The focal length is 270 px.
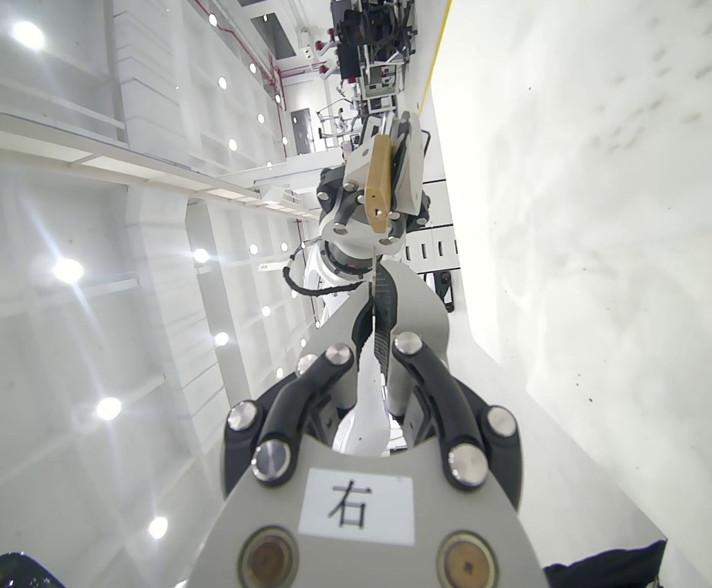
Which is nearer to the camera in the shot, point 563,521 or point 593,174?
point 593,174

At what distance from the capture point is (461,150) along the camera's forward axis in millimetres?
474

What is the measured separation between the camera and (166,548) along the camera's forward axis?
3.00 meters

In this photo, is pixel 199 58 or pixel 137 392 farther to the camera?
pixel 199 58

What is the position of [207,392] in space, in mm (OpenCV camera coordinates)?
(-2528, 1778, 4170)

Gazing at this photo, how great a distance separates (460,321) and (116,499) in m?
4.46

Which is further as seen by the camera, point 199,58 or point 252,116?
point 252,116

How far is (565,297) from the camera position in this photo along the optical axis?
25.8cm

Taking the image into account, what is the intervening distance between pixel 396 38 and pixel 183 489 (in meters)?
7.56

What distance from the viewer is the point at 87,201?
2.93m

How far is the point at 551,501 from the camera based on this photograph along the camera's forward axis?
1465 mm

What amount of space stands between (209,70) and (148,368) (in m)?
5.47

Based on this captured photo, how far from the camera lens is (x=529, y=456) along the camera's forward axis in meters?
1.69

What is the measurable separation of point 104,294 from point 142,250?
2.329ft

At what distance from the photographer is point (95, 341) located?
2.80m

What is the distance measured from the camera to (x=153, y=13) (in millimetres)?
3374

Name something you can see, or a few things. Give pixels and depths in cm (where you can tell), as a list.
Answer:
- padlock (379,182): 16.4 cm
- thin key (374,266)

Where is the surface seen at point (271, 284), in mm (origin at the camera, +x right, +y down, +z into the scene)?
(-2181, 58, 6359)
